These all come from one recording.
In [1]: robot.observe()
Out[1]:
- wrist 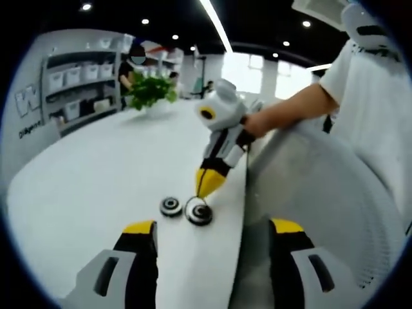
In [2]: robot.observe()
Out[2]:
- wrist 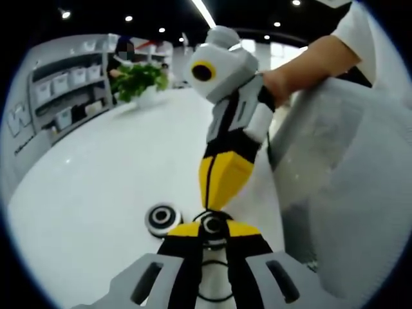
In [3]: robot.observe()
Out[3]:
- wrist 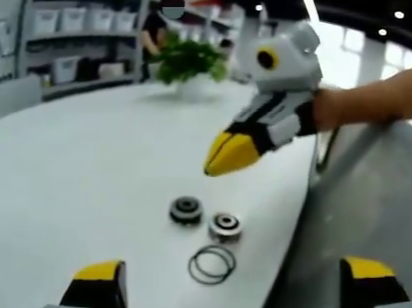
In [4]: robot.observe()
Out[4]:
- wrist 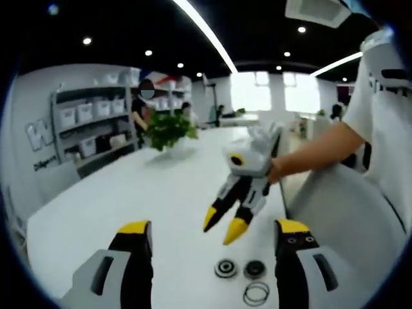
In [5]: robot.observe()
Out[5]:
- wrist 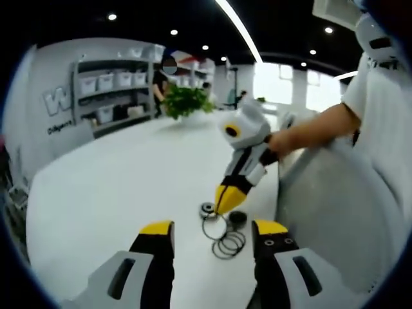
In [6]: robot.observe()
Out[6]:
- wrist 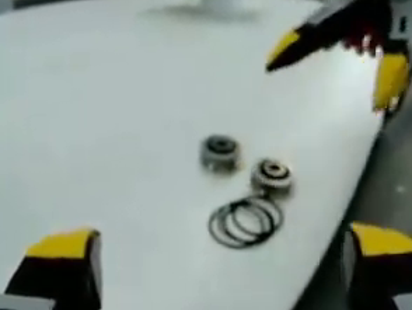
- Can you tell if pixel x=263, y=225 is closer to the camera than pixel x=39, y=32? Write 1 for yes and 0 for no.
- 1
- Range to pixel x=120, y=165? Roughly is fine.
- 29 cm
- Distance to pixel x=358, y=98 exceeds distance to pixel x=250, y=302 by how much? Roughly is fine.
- 28 cm
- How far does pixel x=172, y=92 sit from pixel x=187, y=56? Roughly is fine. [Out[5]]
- 354 cm
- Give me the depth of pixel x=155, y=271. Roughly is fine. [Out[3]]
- 19 cm
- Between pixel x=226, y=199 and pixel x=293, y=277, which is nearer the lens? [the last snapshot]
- Pixel x=293, y=277
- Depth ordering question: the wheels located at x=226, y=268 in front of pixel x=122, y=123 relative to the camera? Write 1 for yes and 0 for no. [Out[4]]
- 1
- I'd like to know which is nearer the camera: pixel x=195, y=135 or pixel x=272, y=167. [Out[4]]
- Pixel x=272, y=167
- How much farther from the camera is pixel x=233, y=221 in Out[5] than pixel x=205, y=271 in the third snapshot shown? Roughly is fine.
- 4 cm
